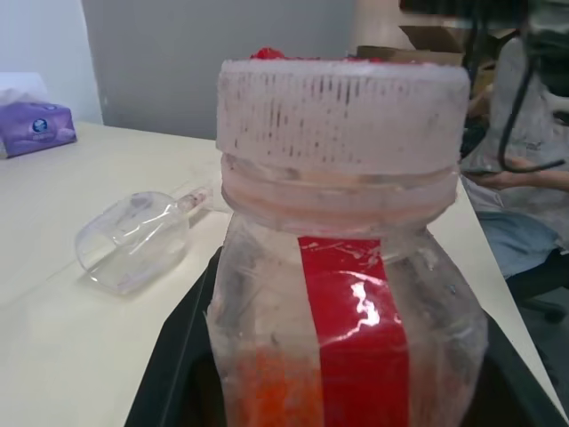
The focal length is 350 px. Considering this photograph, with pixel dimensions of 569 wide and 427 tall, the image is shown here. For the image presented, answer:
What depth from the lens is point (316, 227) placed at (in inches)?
2.43

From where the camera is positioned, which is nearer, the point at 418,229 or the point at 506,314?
the point at 418,229

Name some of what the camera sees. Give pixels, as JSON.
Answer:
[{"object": "wine glass", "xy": [134, 240]}]

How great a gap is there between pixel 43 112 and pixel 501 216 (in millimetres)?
1049

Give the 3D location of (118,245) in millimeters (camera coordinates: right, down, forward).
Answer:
(-139, 26, 294)

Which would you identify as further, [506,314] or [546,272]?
[546,272]

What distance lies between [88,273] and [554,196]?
1.033 metres

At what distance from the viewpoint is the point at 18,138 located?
22.31 inches

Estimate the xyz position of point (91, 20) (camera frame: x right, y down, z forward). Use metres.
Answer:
(-0.419, -0.424, 0.755)

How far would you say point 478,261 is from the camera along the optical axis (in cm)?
35.0

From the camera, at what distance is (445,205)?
66 mm

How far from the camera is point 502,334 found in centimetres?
6.8

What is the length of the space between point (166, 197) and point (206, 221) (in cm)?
8.0

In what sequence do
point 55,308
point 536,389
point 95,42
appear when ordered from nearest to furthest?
point 536,389 < point 55,308 < point 95,42

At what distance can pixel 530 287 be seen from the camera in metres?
0.923

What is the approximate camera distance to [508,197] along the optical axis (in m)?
0.897

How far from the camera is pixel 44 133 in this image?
59.8cm
